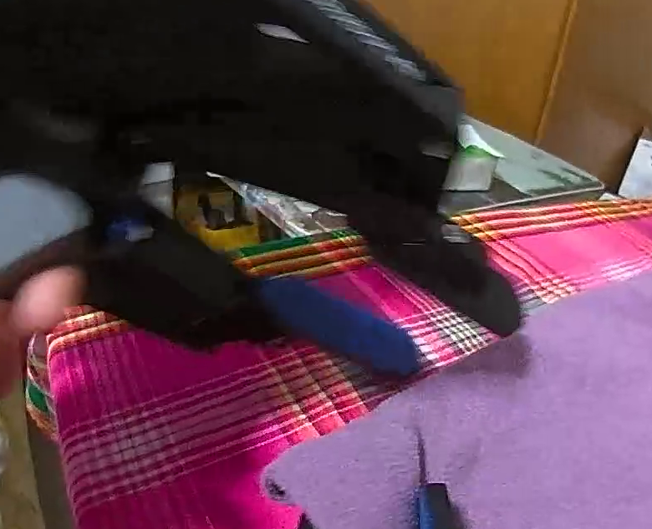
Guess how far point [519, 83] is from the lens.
Approximately 100.3cm
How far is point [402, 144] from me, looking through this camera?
Approximately 9.2cm
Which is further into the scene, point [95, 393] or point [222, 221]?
Point [222, 221]
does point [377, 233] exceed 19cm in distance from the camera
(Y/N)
N
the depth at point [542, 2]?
Approximately 89.9cm
